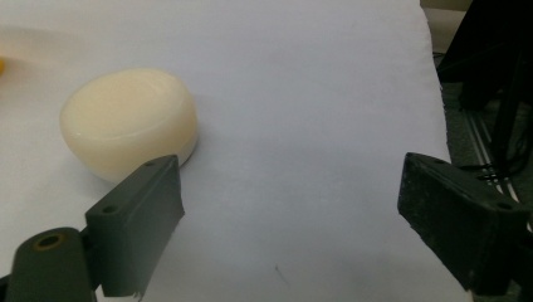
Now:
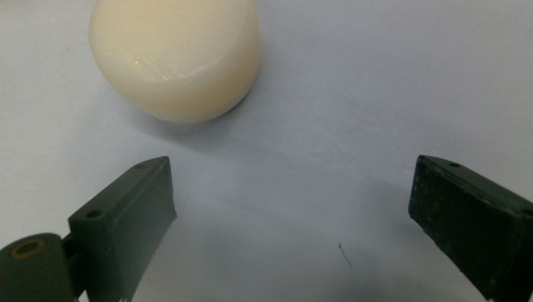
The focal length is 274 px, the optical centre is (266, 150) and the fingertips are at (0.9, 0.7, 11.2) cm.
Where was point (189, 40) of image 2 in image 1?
[139, 112]
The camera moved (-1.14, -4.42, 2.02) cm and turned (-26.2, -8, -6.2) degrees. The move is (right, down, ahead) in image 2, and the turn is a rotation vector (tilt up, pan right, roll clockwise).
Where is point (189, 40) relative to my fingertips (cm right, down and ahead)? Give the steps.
Match in image 1: (139, 112)
Lens distortion: small
With the camera's turn undone = (139, 112) rotated by (26.2, 8, 6.2) degrees = (176, -43)
Disparity in y = -43 - 40 = -83 px
Pixels from centre = -43 - 150 = -193 px
Depth = (focal length · move down - pixels from centre · move ahead) / disparity = (274 · (-4.42) - (-193) · 2.02) / (-83) = (-1211.08 - (-389.86)) / (-83) = -821.22 / (-83) = 9.9 cm
Right of the camera = (x - centre x) · depth / focal length = (189 - 266) · 9.9 / 274 = -2.8 cm
Down from the camera = (y - centre y) · depth / focal length = (40 - 150) · 9.9 / 274 = -4.0 cm
From the fingertips = (right, down, depth) - fingertips = (-2.8, -4.0, 9.9) - (0.9, 0.7, 11.2) = (-3.7, -4.7, -1.3) cm
Would closing now pinch that exact spot? no
